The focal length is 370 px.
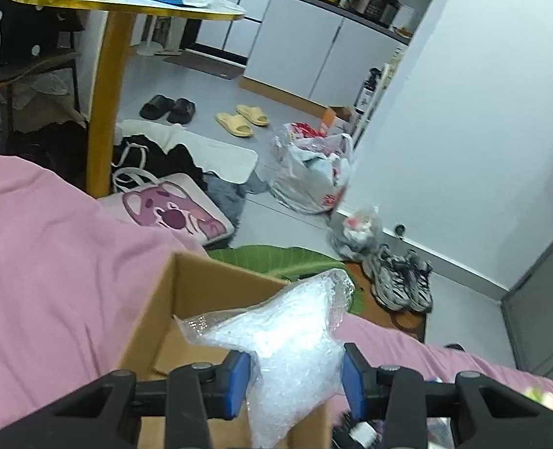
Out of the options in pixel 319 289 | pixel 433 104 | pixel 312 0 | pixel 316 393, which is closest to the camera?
pixel 316 393

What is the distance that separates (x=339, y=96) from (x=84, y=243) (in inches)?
86.12

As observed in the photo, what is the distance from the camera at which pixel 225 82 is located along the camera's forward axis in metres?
2.378

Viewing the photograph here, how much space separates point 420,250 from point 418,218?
14.0cm

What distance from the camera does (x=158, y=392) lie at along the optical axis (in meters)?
0.089

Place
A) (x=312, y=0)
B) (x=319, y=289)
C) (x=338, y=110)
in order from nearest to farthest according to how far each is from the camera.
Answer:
(x=319, y=289)
(x=338, y=110)
(x=312, y=0)

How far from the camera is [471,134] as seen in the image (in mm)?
1119

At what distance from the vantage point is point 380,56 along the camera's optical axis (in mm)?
2075

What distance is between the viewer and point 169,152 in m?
1.312

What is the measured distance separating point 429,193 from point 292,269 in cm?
59.5

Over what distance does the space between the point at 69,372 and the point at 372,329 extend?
0.353 meters

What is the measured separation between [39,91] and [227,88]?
135.1 centimetres

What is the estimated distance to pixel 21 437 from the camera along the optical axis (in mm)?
52

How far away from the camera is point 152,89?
196.0 cm

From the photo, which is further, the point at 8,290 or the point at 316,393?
the point at 8,290

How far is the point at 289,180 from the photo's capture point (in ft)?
4.485

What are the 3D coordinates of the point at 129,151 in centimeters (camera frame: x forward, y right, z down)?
(110.9, -47.8, -24.6)

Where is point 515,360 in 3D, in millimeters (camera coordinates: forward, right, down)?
(1166, 966, 527)

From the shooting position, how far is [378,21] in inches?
83.71

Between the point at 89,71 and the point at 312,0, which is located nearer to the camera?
the point at 89,71

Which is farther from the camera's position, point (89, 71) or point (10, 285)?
point (89, 71)

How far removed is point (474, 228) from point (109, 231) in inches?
52.40

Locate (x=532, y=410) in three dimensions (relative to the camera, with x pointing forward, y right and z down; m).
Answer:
(0.063, 0.062, 0.043)
